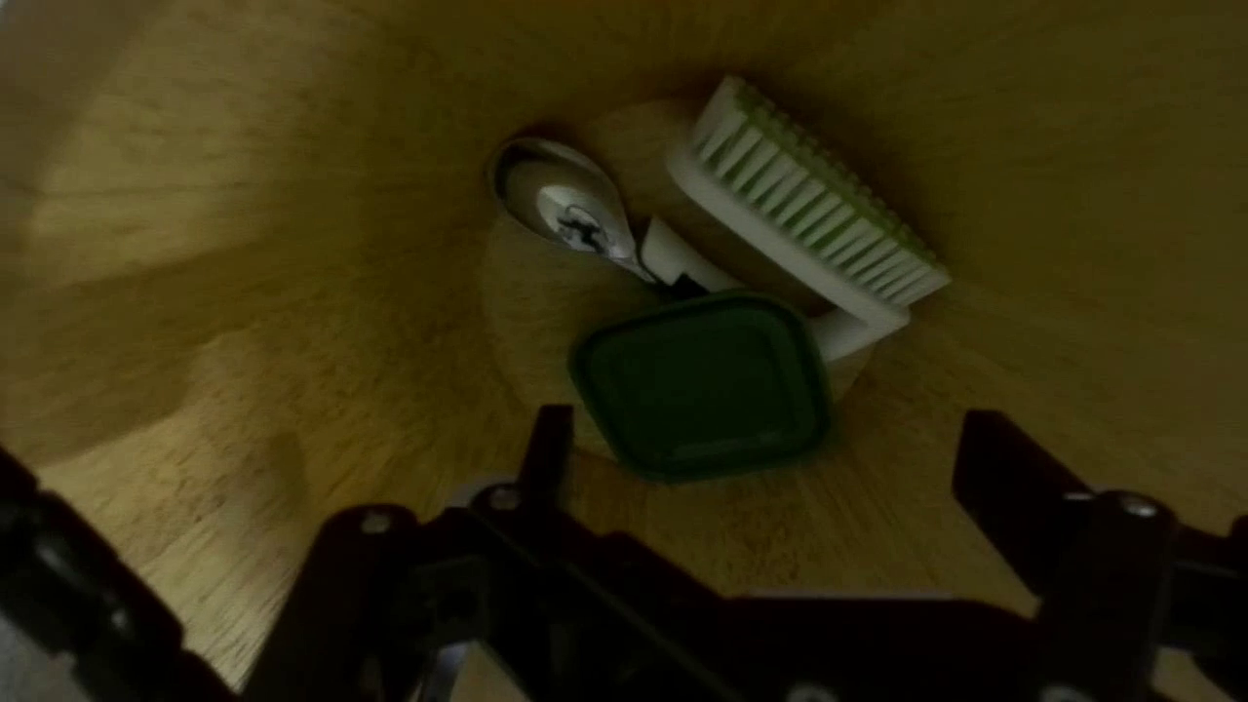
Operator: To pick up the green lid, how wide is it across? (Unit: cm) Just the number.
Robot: 8.8
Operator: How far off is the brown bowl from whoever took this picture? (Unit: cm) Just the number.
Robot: 17.6
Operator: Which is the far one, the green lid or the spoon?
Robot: green lid
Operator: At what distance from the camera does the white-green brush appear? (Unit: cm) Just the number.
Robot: 22.5
